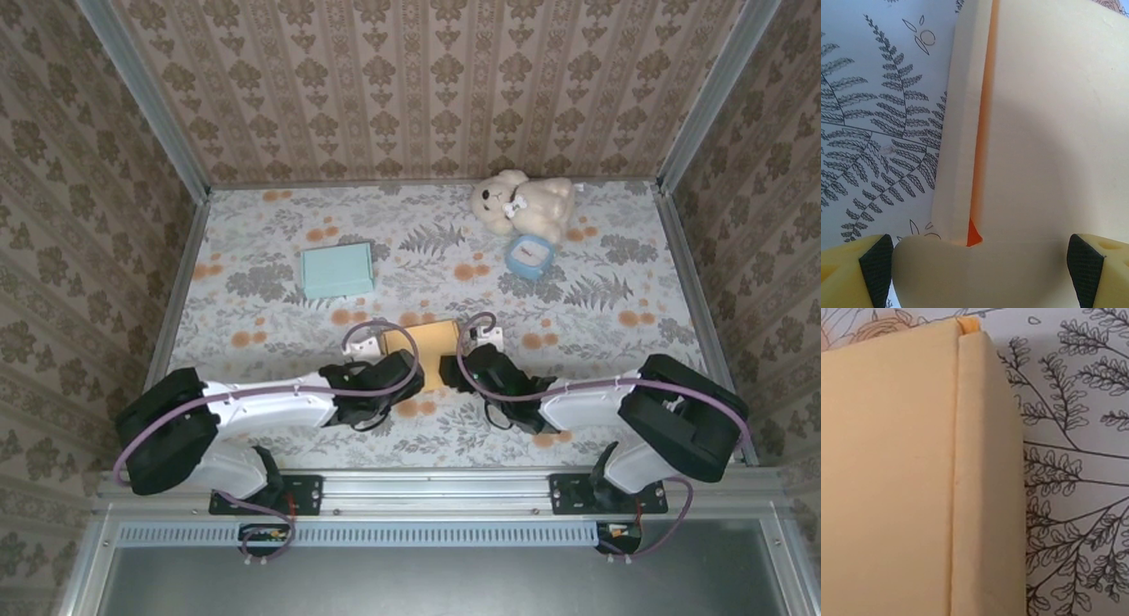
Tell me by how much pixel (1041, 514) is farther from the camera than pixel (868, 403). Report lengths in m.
0.020
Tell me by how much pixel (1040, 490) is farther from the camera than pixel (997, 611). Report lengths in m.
0.041
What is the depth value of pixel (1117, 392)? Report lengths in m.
0.147
